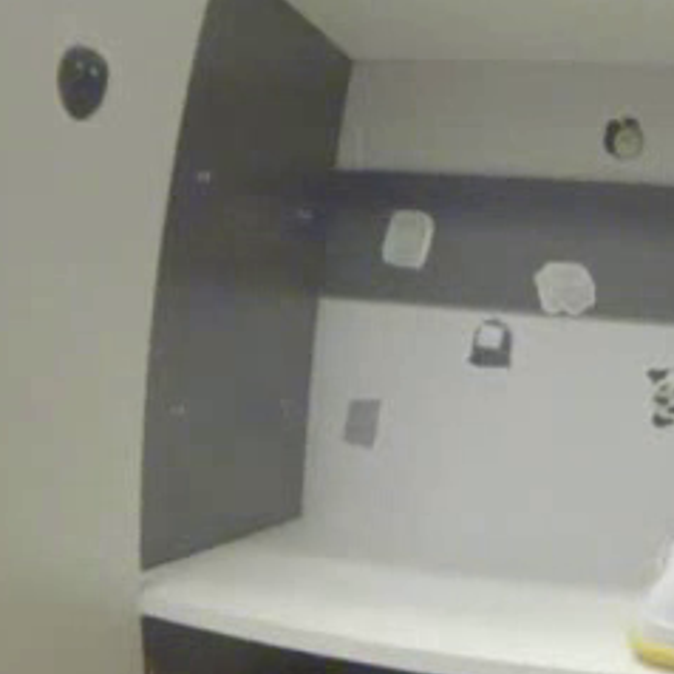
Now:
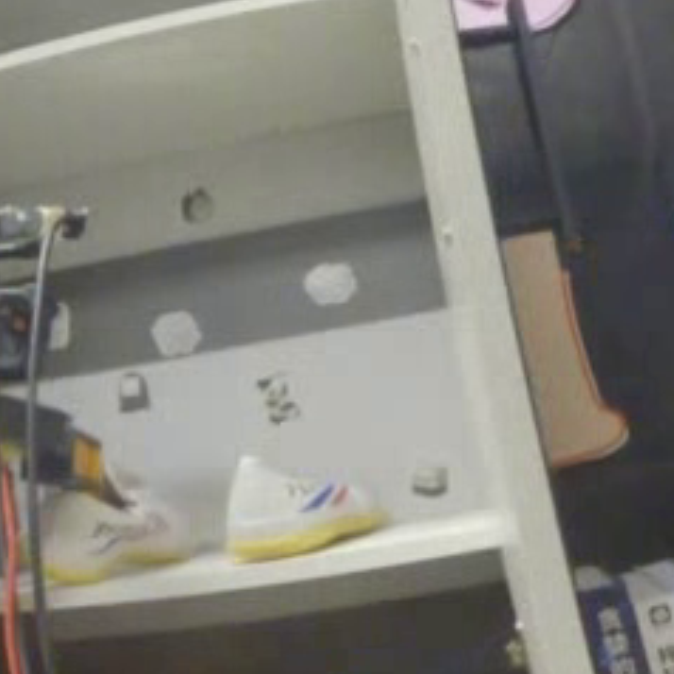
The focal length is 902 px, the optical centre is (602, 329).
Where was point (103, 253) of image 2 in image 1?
[492, 167]
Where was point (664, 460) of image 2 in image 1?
out of view
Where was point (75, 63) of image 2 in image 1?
out of view
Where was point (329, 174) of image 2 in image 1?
out of view
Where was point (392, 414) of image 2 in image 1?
out of view
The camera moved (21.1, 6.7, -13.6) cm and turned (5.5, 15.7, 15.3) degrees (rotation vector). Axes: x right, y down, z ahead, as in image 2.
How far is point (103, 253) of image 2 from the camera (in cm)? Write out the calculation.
In image 1: (492, 167)
Lens distortion: too large to triangulate
Depth ≈ 87.4 cm
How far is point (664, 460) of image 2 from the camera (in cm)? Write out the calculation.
In image 1: out of view, so can't triangulate
Depth ≈ 107.3 cm
